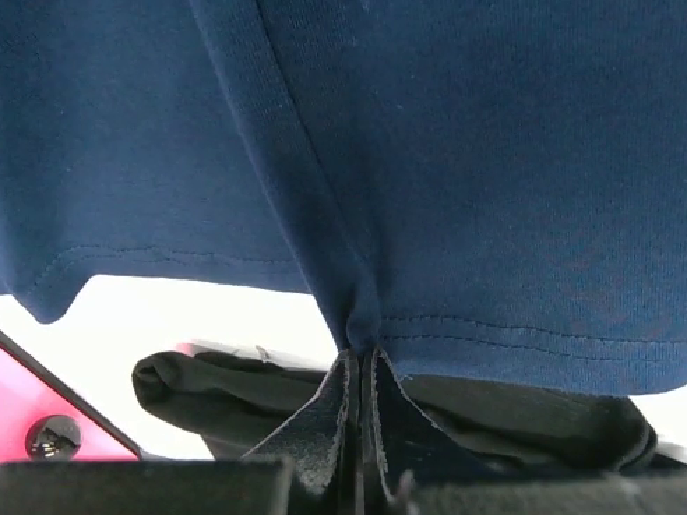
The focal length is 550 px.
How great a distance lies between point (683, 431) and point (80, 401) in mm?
340

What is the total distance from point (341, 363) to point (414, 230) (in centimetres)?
3.8

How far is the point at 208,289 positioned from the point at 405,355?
0.291 ft

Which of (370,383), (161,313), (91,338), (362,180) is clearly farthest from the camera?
(91,338)

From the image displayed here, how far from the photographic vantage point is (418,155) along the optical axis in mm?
125

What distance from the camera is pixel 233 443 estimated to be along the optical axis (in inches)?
8.43

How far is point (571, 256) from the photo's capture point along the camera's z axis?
0.124 meters

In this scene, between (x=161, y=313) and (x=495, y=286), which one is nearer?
(x=495, y=286)

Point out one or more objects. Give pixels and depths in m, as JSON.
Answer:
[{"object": "navy cloth", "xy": [472, 136], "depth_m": 0.118}]

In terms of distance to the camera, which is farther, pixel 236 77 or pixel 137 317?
pixel 137 317

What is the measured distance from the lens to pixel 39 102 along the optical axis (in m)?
0.159

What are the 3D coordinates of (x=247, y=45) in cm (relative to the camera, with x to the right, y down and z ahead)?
(-2.0, -4.5, 12.0)

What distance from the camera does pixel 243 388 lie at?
0.217 m

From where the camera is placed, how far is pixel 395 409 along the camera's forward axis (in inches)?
3.81

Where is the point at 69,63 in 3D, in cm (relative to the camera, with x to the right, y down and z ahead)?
(-7.2, -5.1, 14.8)

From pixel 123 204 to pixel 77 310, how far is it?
11.3 centimetres

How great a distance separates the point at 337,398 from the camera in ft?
0.338

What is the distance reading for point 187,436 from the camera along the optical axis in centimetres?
34.5
